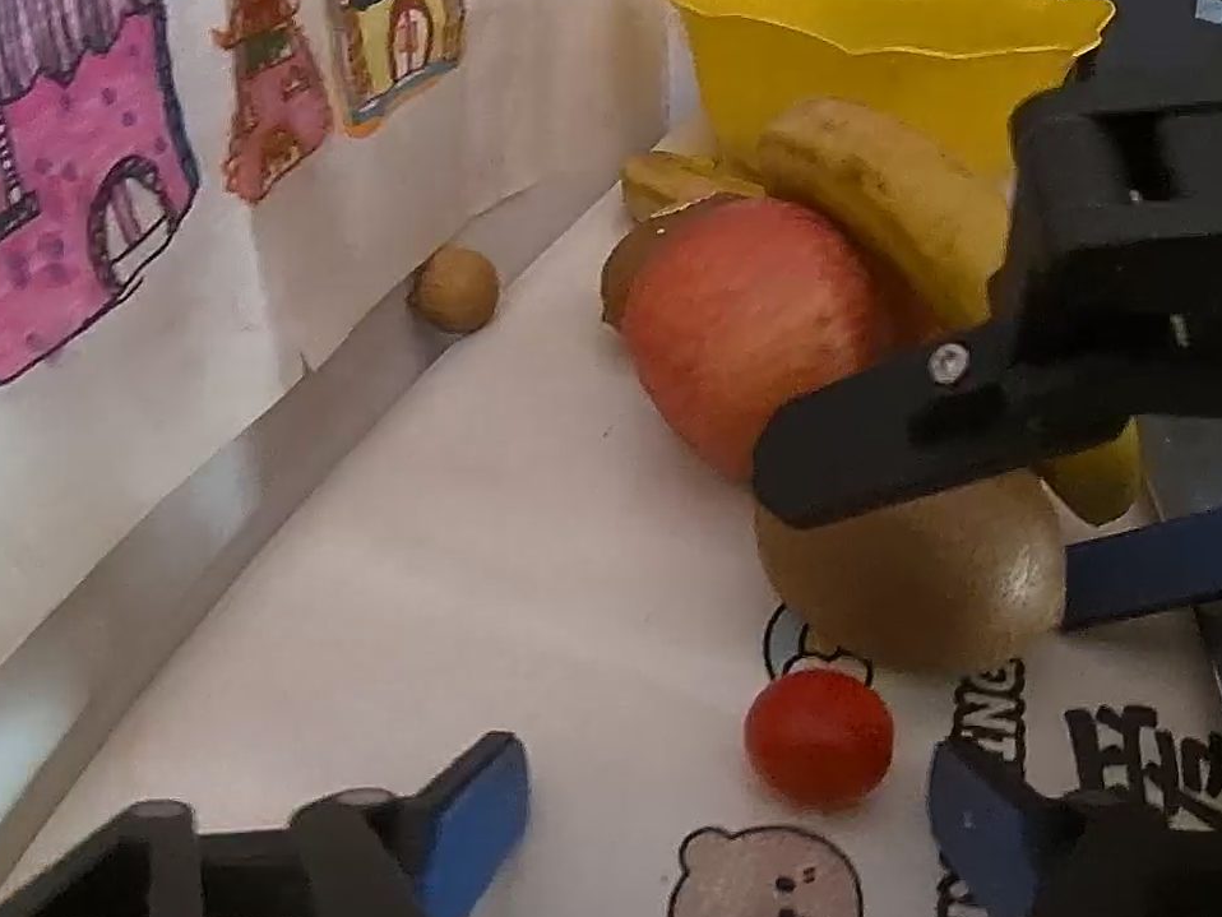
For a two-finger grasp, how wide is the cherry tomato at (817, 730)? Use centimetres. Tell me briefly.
For the cherry tomato at (817, 730), the width is 2.5 cm.
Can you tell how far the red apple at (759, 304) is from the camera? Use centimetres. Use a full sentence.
From the viewpoint of this photo, the red apple at (759, 304) is 20.1 cm away.
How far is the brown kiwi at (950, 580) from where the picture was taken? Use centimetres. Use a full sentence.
In this image, the depth of the brown kiwi at (950, 580) is roughly 17.1 cm.
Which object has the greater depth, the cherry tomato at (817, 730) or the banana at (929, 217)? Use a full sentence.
From the camera's viewpoint, the farther of the cherry tomato at (817, 730) and the banana at (929, 217) is the banana.
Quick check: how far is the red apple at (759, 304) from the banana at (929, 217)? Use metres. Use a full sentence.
The distance separating the red apple at (759, 304) and the banana at (929, 217) is roughly 0.041 m.
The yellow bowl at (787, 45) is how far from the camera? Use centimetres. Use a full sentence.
The yellow bowl at (787, 45) lies at roughly 33.5 cm from the camera.
